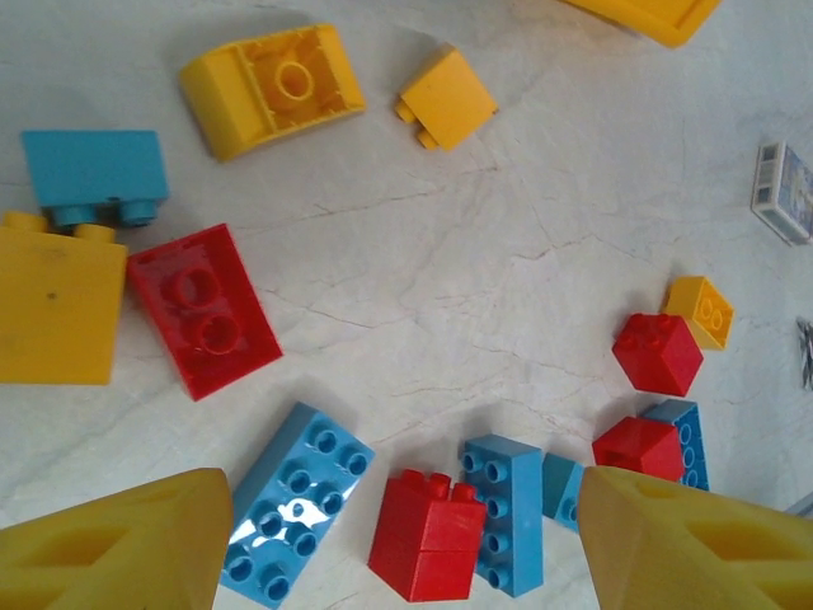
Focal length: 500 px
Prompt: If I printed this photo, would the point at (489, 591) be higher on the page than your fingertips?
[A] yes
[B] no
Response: B

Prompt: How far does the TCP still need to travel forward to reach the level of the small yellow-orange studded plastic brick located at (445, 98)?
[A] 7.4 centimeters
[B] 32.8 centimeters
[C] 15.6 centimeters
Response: C

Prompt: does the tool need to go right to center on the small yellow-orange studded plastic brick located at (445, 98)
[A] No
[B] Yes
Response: B

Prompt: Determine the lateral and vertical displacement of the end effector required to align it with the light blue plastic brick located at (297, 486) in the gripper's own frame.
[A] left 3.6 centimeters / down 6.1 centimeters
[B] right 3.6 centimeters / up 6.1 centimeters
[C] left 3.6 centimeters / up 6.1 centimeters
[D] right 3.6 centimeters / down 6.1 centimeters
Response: A

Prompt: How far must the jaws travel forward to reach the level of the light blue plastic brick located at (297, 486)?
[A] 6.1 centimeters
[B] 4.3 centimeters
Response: A

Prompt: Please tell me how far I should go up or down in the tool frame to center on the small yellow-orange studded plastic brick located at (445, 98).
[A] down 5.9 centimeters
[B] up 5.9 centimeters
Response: B

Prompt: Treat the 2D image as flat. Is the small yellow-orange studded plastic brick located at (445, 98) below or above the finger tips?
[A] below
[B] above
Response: B

